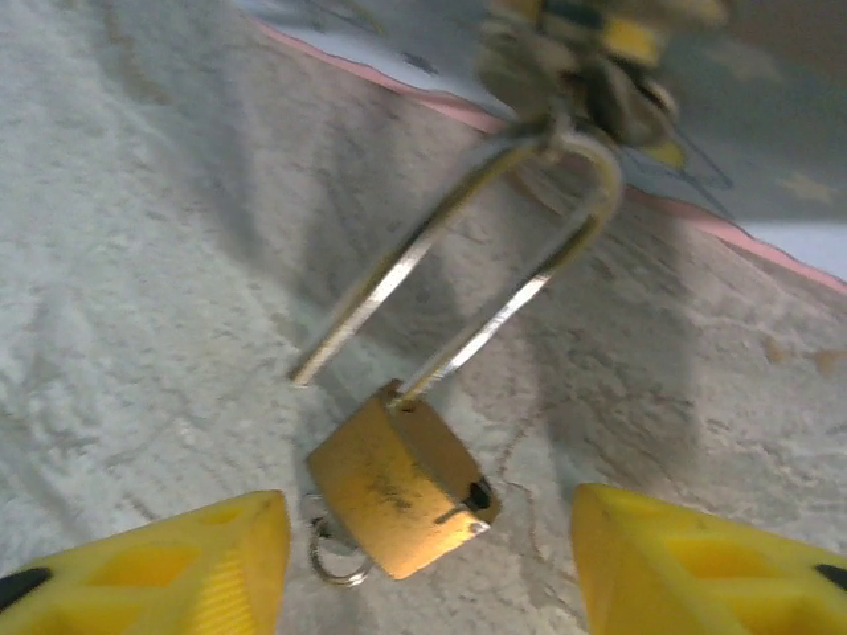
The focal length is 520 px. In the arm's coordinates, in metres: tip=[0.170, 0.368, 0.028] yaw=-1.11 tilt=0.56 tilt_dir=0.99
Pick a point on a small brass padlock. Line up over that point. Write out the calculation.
Small brass padlock: pixel (396, 483)
Going straight down, the gripper lands at: (431, 513)
Gap right in the picture ≈ -0.004 m
Gap up in the picture ≈ 0.008 m
Picture right, in the arm's axes = (cos(yaw), sin(yaw)) = (cos(-1.11), sin(-1.11)) = (0.445, -0.896)
Picture up, in the arm's axes = (-sin(yaw), cos(yaw)) = (0.896, 0.445)
Move = gap right * picture right + gap up * picture up = -0.004 * (0.445, -0.896) + 0.008 * (0.896, 0.445) = (0.005, 0.007) m
Goal = tip + move = (0.170, 0.368) + (0.005, 0.007) = (0.175, 0.375) m
Length of the move = sqrt(0.005^2 + 0.007^2) = 0.009 m
Lined up before the move (within 0.02 m)? 0.009 < 0.02, so yes
